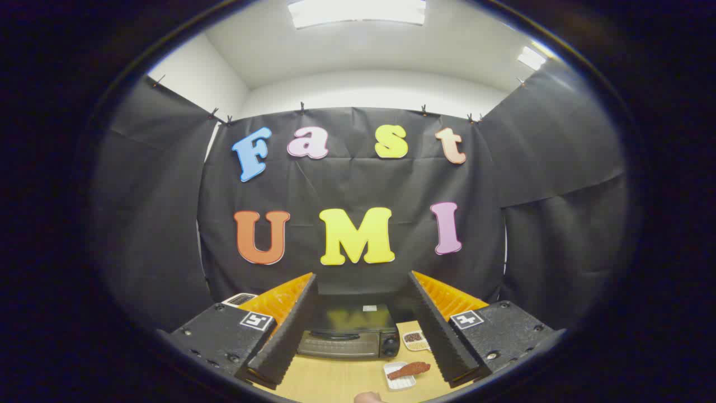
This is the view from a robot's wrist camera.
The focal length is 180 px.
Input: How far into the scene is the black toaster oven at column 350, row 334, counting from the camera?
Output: 36.9cm
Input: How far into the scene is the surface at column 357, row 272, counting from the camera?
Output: 75.4cm
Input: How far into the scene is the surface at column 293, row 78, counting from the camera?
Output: 141.8cm
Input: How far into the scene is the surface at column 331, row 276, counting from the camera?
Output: 73.9cm
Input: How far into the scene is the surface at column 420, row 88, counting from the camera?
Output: 133.6cm
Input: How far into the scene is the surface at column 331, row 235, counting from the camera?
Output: 79.3cm
